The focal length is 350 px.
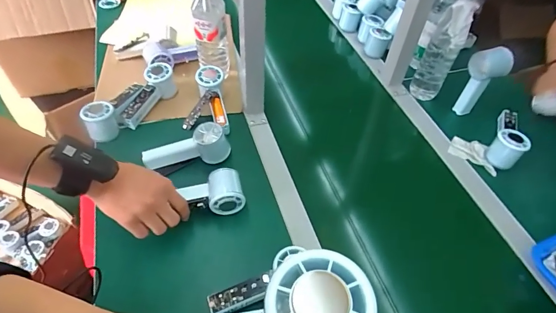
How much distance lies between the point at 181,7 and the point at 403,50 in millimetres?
635

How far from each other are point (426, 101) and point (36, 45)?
1.243m

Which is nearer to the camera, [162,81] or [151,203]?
[151,203]

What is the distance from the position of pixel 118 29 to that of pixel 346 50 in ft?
2.193

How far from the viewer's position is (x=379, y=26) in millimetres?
915

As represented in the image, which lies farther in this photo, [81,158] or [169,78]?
[169,78]

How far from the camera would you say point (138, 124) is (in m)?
0.693

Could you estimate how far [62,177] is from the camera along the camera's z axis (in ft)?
1.429

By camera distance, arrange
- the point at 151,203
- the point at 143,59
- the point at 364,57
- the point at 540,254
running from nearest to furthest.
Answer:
the point at 151,203 < the point at 540,254 < the point at 143,59 < the point at 364,57

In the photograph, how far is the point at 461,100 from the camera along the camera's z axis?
0.771 metres

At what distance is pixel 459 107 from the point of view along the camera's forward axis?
78.1cm

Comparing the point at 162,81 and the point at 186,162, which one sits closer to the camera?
the point at 186,162

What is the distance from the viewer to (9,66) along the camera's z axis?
1.208m

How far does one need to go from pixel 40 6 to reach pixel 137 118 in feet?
1.858

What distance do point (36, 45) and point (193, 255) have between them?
105.5 cm

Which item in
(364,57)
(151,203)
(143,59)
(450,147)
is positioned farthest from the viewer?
(364,57)

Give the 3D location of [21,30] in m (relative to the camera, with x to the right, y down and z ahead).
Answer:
(-0.694, -0.342, 0.953)

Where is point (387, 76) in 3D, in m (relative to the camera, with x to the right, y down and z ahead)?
(0.269, -0.197, 0.867)

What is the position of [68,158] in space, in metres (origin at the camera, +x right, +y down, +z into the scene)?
(-0.247, 0.002, 0.415)

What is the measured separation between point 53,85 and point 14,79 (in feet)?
0.422

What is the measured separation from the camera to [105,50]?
864 mm

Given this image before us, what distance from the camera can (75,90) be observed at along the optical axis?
1214 millimetres

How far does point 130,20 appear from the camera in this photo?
1.027 meters
